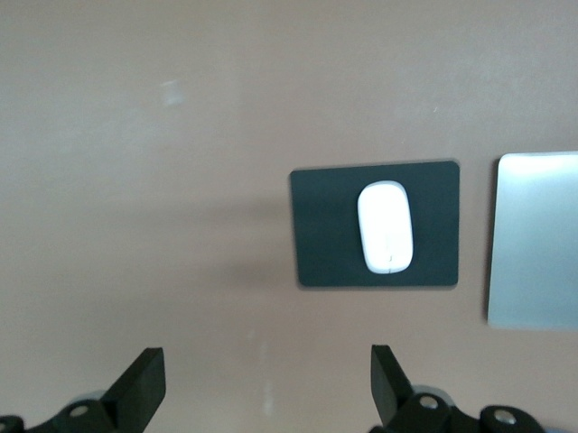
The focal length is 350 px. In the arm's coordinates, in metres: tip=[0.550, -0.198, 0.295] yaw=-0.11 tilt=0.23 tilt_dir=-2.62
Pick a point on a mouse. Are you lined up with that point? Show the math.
Mouse: pixel (384, 214)
Where the gripper would land: (326, 217)
Gap right in the picture ≈ 0.070 m
Gap up in the picture ≈ 0.010 m
Picture right, in the arm's axes = (cos(yaw), sin(yaw)) = (cos(-0.11), sin(-0.11)) = (0.994, -0.110)
Picture up, in the arm's axes = (-sin(yaw), cos(yaw)) = (0.110, 0.994)
Move = gap right × picture right + gap up × picture up = 0.070 × (0.994, -0.110) + 0.010 × (0.110, 0.994) = (0.071, 0.002) m
Target = tip + move = (0.550, -0.198) + (0.071, 0.002) = (0.621, -0.196) m
Length of the move = √(0.071² + 0.002²) = 0.071 m
Lined up (within 0.02 m)? 0.071 ≥ 0.02, so no
